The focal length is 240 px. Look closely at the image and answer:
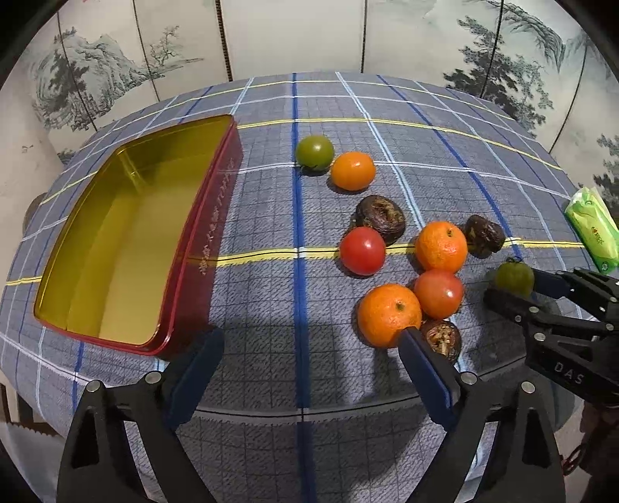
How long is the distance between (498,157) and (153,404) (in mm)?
453

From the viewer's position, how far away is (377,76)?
0.439 metres

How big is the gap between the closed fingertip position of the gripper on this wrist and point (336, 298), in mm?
31

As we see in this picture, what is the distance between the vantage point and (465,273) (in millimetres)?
160

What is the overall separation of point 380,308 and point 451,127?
0.357 meters

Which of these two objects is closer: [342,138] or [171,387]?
[171,387]

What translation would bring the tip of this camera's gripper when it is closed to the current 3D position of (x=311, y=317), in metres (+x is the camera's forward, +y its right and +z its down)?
(0.016, 0.001, 0.000)

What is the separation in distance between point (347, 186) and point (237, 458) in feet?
0.706

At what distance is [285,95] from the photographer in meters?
0.345

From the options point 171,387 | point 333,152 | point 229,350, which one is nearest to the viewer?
point 171,387

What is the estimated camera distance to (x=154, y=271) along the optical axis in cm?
16.8

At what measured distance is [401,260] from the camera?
6.57 inches

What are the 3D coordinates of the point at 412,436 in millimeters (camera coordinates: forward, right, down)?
(104, 61, 104)

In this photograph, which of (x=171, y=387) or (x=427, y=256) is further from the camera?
(x=427, y=256)

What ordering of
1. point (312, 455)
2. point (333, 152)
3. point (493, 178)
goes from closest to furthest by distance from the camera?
point (312, 455)
point (333, 152)
point (493, 178)

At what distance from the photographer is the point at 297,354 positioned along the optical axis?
0.135m

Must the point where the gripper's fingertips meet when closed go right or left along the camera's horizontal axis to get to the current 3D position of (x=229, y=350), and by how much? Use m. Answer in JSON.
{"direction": "left", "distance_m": 0.050}

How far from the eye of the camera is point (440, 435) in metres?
0.101

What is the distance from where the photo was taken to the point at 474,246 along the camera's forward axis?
0.164m

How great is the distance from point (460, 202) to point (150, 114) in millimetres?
635

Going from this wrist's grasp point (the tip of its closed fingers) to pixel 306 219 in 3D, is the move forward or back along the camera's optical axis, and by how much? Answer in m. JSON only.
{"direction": "forward", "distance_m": 0.057}

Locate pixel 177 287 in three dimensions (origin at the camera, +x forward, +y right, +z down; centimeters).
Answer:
(11.1, -7.0, 1.4)

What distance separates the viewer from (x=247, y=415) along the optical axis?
11.4cm

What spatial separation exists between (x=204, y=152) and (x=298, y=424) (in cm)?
28.7

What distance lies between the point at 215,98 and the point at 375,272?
1.549 feet

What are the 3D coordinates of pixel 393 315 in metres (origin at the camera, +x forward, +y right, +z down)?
(0.119, 0.044, 0.029)

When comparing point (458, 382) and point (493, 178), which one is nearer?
point (458, 382)
